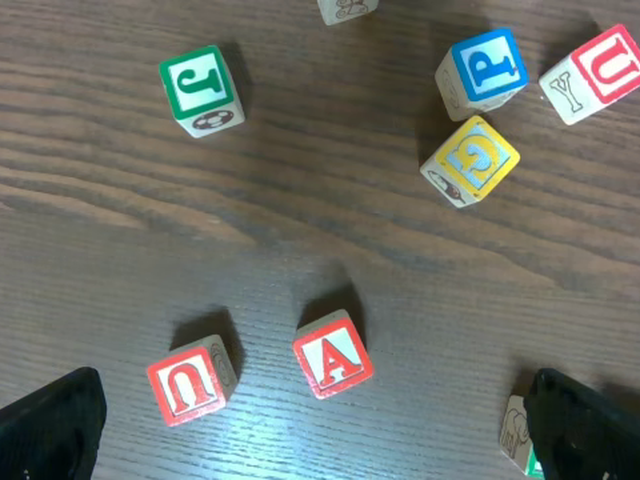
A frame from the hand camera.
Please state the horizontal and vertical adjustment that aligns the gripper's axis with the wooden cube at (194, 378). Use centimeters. 5.3 left and 7.2 down
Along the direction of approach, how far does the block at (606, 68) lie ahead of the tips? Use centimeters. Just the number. 14.5
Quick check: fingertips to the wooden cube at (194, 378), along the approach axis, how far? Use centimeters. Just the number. 8.0
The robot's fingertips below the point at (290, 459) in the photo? no
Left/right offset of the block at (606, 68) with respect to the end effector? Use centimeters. 13.8 right
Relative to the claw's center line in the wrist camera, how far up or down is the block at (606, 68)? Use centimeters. 5.6 up
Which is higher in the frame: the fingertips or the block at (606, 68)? the block at (606, 68)
